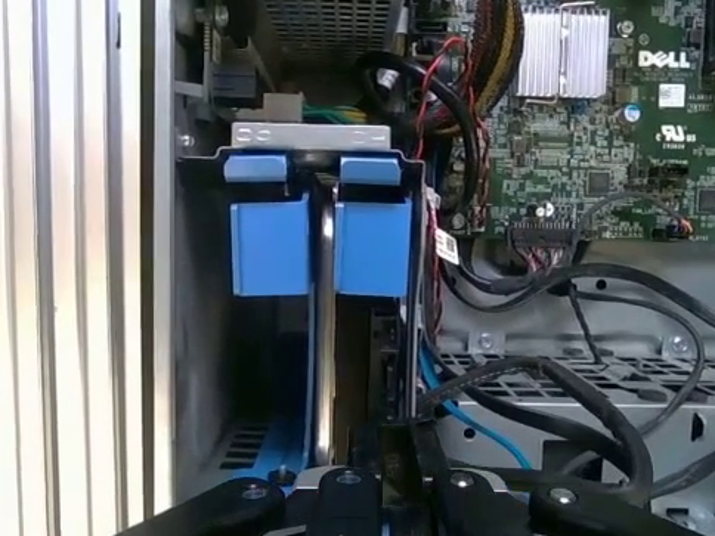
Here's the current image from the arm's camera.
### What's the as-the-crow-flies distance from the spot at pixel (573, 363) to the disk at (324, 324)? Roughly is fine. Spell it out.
One hundred seventy-three millimetres.

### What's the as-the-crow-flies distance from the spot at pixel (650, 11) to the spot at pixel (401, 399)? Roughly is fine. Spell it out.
Two hundred forty-six millimetres.

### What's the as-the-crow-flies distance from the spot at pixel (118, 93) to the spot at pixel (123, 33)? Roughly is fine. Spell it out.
Thirty-two millimetres.

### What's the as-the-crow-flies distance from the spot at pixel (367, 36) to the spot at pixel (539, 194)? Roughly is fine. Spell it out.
One hundred twenty-one millimetres.

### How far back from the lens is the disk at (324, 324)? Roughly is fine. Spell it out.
One hundred seventy millimetres.

